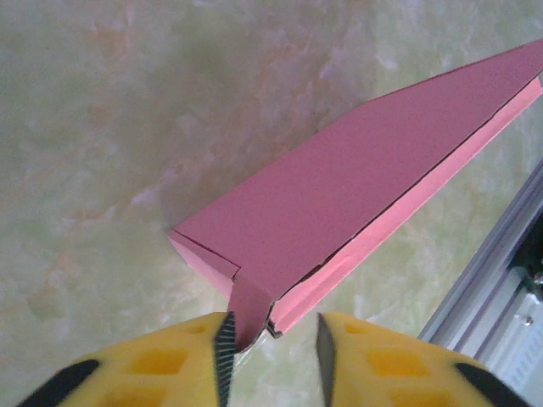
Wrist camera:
> Which is nearest the camera out of point (394, 64) and point (137, 37)?
point (137, 37)
> how far away is point (495, 217) from point (262, 321)
(Unit: m)
0.369 m
> Say the depth of point (262, 321). (Unit: m)
0.098 m
> Compute the norm of the vector from point (469, 222) to point (137, 37). (Unit: m)
0.350 m
